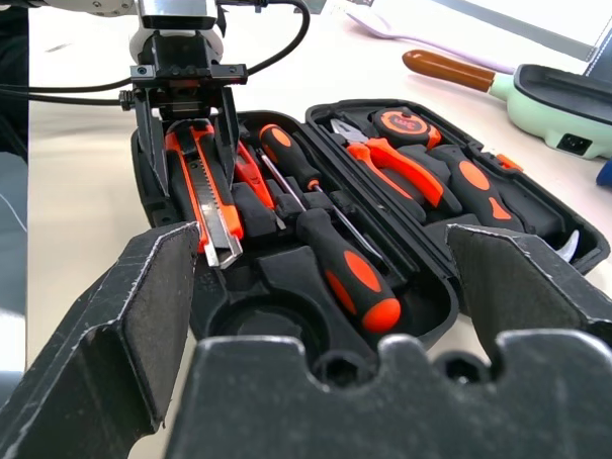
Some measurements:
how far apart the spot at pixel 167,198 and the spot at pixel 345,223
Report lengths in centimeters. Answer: 11.6cm.
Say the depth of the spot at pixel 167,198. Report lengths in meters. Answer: 0.244m.
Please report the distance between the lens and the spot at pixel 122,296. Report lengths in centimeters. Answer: 6.2cm.
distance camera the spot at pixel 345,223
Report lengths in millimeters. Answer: 271mm.
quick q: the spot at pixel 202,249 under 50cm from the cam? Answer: Yes.
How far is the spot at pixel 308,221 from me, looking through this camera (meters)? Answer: 0.253m.
